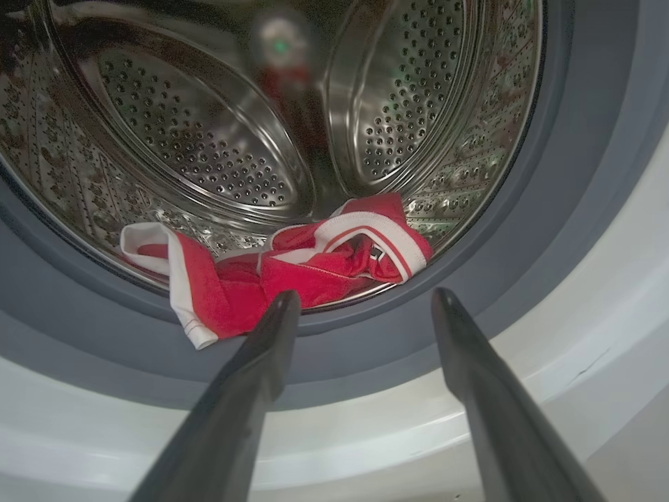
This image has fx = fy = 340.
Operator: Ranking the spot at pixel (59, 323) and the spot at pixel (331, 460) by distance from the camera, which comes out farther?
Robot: The spot at pixel (331, 460).
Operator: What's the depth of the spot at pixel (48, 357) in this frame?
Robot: Approximately 7.0 inches.
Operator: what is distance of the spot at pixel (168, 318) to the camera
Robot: Approximately 9.1 inches.
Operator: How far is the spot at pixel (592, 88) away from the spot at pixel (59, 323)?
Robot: Approximately 11.0 inches.
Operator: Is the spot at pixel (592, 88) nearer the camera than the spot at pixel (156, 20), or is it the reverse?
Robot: The spot at pixel (592, 88).
